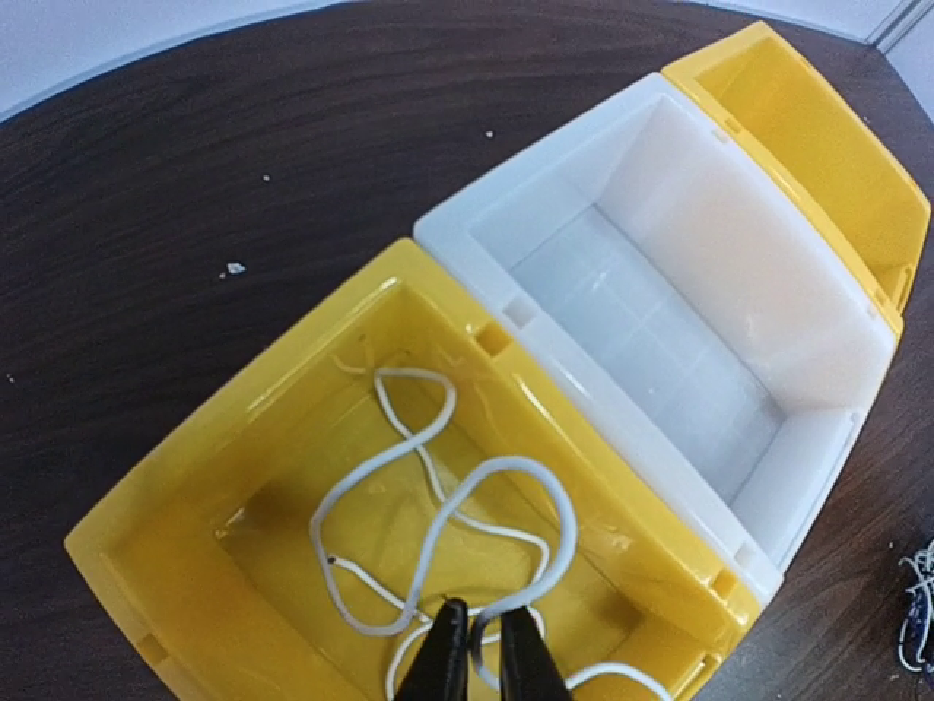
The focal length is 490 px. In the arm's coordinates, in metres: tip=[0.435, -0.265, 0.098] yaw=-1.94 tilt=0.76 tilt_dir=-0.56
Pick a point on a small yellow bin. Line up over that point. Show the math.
Small yellow bin: at (193, 554)
Spot straight below the gripper: (445, 576)
Error right in the picture ≈ -0.084 m
Error up in the picture ≈ 0.005 m
Picture right, in the arm's axes = (cos(yaw), sin(yaw)) = (cos(-1.94), sin(-1.94)) = (-0.361, -0.933)
Picture up, in the arm's axes = (-sin(yaw), cos(yaw)) = (0.933, -0.361)
Move = error right × picture right + error up × picture up = -0.084 × (-0.361, -0.933) + 0.005 × (0.933, -0.361) = (0.035, 0.077) m
Target = tip + move = (0.435, -0.265) + (0.035, 0.077) = (0.470, -0.188) m
Distance to move = √(0.035² + 0.077²) = 0.085 m
Lined up already (within 0.02 m)? 0.085 ≥ 0.02, so no
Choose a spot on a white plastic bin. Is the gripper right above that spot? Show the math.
White plastic bin: at (634, 247)
Spot straight below the gripper: (445, 576)
Error right in the picture ≈ 0.086 m
Error up in the picture ≈ 0.145 m
Picture right, in the arm's axes = (cos(yaw), sin(yaw)) = (cos(-1.94), sin(-1.94)) = (-0.361, -0.933)
Picture up, in the arm's axes = (-sin(yaw), cos(yaw)) = (0.933, -0.361)
Move = error right × picture right + error up × picture up = 0.086 × (-0.361, -0.933) + 0.145 × (0.933, -0.361) = (0.104, -0.133) m
Target = tip + move = (0.435, -0.265) + (0.104, -0.133) = (0.539, -0.398) m
Distance to move = √(0.104² + (-0.133)²) = 0.169 m
Lined up (within 0.02 m)? 0.169 ≥ 0.02, so no
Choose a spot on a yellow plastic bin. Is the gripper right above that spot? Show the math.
Yellow plastic bin: at (750, 81)
Spot straight below the gripper: (445, 576)
Error right in the picture ≈ 0.157 m
Error up in the picture ≈ 0.242 m
Picture right, in the arm's axes = (cos(yaw), sin(yaw)) = (cos(-1.94), sin(-1.94)) = (-0.361, -0.933)
Picture up, in the arm's axes = (-sin(yaw), cos(yaw)) = (0.933, -0.361)
Move = error right × picture right + error up × picture up = 0.157 × (-0.361, -0.933) + 0.242 × (0.933, -0.361) = (0.169, -0.234) m
Target = tip + move = (0.435, -0.265) + (0.169, -0.234) = (0.604, -0.499) m
Distance to move = √(0.169² + (-0.234)²) = 0.289 m
Lined up (within 0.02 m)? 0.289 ≥ 0.02, so no
